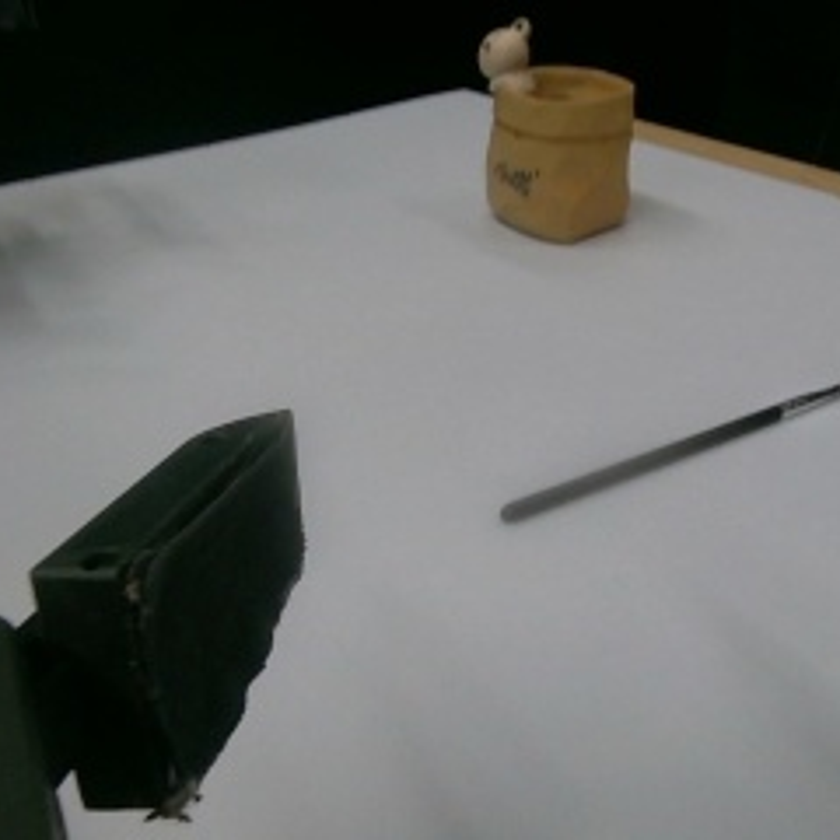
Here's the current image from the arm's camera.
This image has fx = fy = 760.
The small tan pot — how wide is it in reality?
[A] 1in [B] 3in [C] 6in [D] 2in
[B] 3in
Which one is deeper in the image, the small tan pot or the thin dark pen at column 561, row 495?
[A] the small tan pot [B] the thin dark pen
[A] the small tan pot
